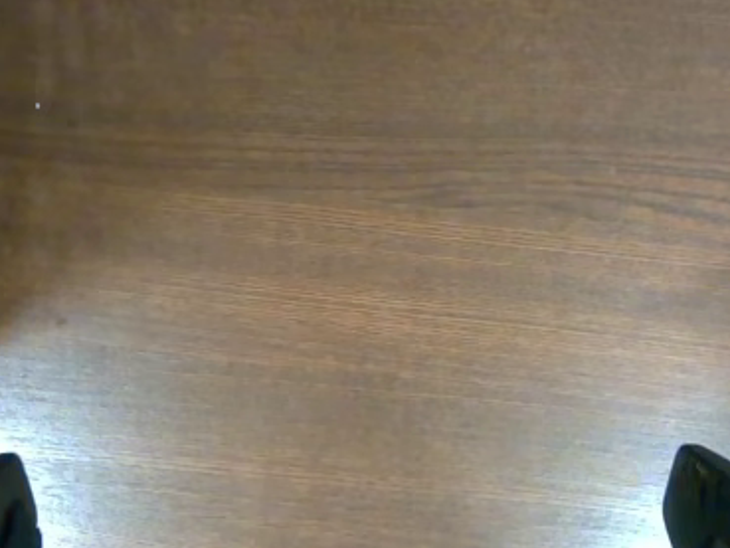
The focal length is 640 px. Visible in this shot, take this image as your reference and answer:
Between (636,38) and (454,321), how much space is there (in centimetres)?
18.7

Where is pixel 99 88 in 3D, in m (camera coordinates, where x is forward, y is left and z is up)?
(0.371, 0.156, 0.109)

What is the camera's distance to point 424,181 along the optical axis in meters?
0.366

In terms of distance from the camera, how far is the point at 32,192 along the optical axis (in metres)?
0.379

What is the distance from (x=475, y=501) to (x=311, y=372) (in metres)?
0.123

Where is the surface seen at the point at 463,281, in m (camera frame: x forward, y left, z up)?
(0.370, -0.056, -0.004)

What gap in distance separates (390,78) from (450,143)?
1.97 inches

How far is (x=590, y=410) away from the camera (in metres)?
0.373

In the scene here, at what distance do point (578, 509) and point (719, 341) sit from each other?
0.412ft

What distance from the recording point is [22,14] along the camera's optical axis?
1.212ft

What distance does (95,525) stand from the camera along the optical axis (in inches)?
15.62

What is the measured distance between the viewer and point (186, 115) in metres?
0.370

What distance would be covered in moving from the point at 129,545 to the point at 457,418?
21.7cm

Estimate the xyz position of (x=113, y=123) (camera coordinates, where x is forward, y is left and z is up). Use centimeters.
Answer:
(37.3, 14.8, 8.9)

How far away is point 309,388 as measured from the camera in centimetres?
38.1

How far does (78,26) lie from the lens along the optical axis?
14.51 inches

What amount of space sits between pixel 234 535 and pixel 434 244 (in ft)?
0.701

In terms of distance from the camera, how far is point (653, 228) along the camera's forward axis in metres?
0.361
